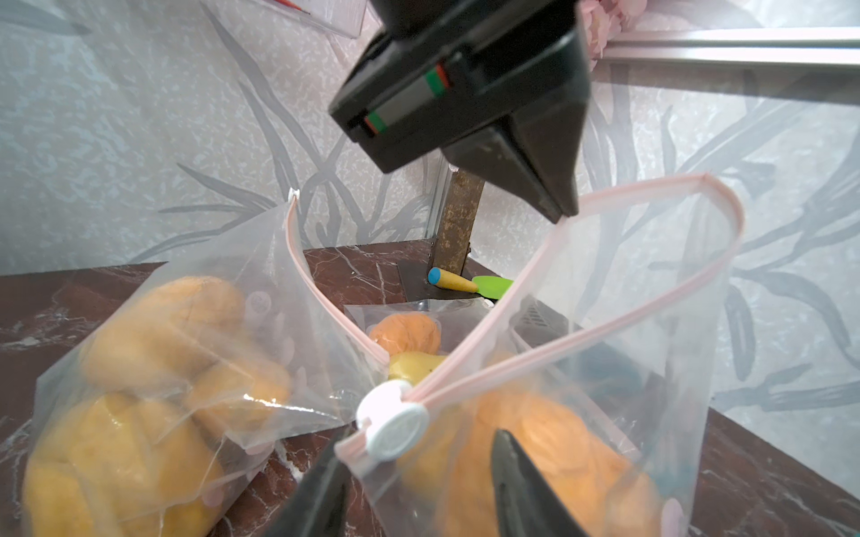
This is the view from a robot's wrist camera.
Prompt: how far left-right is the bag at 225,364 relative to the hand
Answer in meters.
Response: 0.097 left

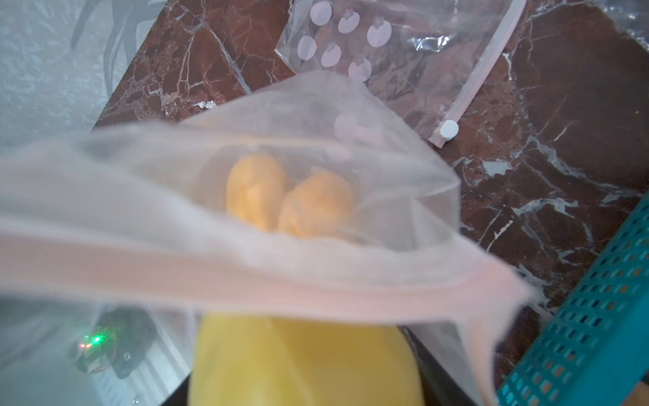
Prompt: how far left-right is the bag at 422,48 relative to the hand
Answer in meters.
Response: 0.103 right

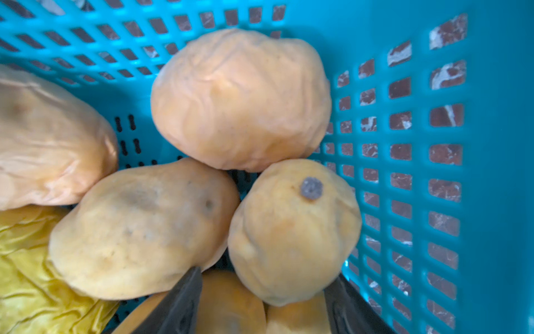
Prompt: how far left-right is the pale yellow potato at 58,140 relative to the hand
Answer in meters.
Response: 0.095 left

